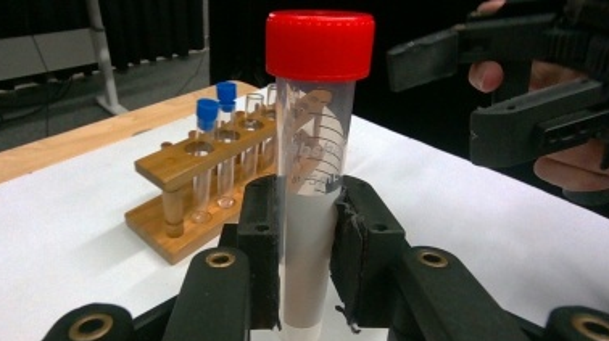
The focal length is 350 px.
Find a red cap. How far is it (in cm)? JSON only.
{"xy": [318, 41], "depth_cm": 6.6}
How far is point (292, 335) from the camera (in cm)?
11.0
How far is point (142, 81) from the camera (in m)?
2.095
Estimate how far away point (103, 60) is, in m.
1.592
